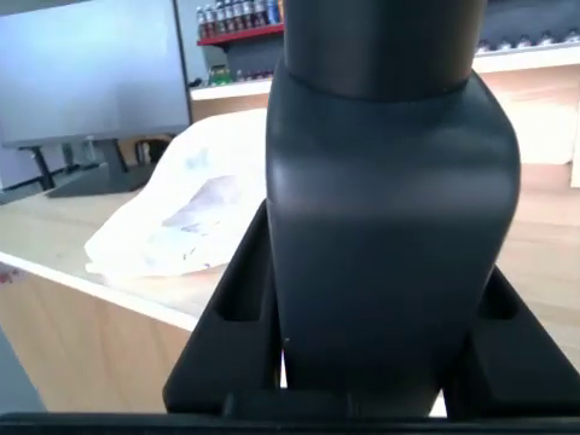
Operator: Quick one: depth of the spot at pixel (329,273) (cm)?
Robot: Its depth is about 6.4 cm.
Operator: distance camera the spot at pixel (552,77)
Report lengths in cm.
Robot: Looks like 54.6 cm.
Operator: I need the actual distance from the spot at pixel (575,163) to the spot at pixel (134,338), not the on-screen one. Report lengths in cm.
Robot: roughly 119.3 cm
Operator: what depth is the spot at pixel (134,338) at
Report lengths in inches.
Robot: Its depth is about 48.6 in.
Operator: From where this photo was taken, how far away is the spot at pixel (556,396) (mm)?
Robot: Estimated at 64 mm.
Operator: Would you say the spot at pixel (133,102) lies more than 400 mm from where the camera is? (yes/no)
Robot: yes
